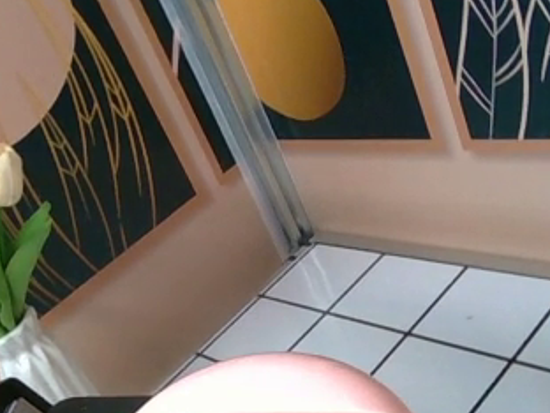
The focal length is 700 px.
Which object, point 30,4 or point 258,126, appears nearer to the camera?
point 30,4

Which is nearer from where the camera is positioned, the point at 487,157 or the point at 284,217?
the point at 487,157

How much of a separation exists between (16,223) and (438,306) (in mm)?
412

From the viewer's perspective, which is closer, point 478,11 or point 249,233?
point 478,11

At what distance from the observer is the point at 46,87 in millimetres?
687

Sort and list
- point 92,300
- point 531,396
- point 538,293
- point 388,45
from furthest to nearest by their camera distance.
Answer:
point 92,300 > point 388,45 > point 538,293 > point 531,396

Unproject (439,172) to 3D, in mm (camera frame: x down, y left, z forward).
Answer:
(-31, -156, 696)

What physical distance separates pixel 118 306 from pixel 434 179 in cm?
35.6

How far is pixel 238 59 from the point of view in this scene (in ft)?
2.62

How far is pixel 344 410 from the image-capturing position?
99mm

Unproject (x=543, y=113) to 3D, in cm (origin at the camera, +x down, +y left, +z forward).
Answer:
(-7.2, -21.1, 58.6)

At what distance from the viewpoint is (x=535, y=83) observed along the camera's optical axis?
57.6 cm

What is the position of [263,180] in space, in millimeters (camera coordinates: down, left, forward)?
(-30, 15, 857)

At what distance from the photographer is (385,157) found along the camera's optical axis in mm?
736

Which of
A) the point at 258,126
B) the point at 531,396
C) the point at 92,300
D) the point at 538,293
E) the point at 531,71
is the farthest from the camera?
the point at 258,126

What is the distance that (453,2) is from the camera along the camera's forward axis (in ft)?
1.91

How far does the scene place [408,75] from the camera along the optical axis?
2.148 feet

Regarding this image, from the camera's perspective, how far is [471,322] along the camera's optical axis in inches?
23.99

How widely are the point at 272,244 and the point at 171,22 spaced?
11.70 inches

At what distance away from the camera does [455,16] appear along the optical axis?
0.59m

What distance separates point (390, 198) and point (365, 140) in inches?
2.79

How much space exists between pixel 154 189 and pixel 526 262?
1.272 ft

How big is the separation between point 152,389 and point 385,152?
34.1 cm
